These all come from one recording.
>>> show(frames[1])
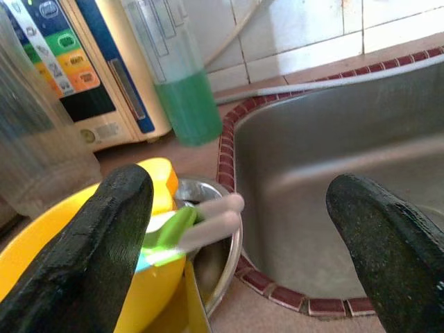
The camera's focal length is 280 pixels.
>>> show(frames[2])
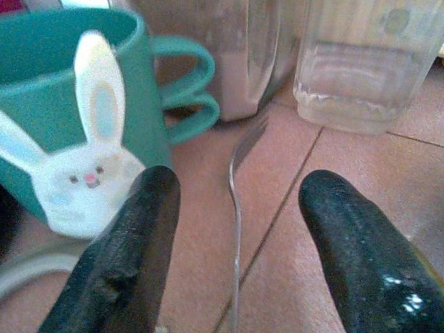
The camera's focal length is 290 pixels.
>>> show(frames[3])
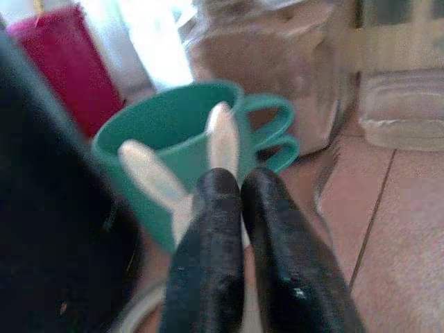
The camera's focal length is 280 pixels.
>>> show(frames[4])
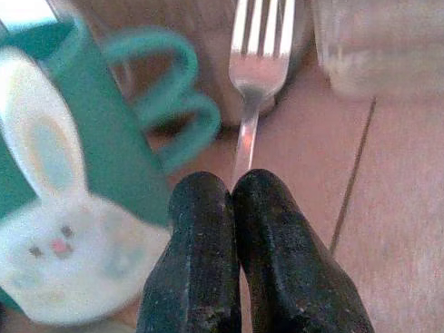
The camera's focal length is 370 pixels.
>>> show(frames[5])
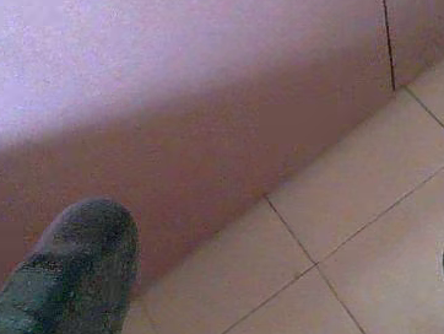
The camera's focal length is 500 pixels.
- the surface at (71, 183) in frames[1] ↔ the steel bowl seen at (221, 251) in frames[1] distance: 19.8 cm
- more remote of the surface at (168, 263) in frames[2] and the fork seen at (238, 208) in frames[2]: The fork seen at (238, 208) in frames[2]
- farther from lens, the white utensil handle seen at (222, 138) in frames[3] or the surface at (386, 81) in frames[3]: The surface at (386, 81) in frames[3]
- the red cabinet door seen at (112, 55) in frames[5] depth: 42.9 cm
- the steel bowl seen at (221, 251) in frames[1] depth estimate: 17.2 cm
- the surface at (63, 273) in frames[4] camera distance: 10.2 cm
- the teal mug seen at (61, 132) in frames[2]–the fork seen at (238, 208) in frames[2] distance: 9.7 cm
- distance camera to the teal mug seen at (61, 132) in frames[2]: 8.9 cm
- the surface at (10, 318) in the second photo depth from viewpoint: 12.2 cm
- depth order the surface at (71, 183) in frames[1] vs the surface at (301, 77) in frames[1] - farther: The surface at (301, 77) in frames[1]
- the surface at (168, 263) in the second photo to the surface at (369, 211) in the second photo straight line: 5.7 cm
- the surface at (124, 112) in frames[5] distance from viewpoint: 49.0 cm
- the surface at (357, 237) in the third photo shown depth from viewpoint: 16.0 cm
